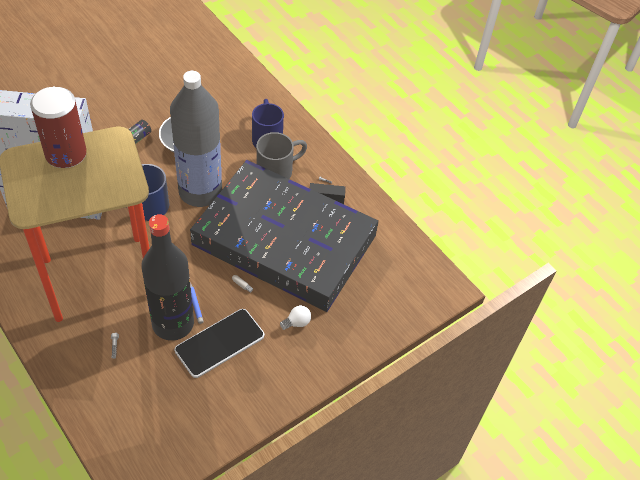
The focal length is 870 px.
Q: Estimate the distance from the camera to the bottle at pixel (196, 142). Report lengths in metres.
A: Looks like 1.58 metres.
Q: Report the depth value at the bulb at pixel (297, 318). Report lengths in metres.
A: It's about 1.56 metres away.
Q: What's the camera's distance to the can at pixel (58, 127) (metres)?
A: The camera is 1.31 metres from the can at pixel (58, 127).
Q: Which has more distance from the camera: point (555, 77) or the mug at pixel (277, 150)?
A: That would be point (555, 77).
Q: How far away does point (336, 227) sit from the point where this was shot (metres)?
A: Close to 1.66 metres.
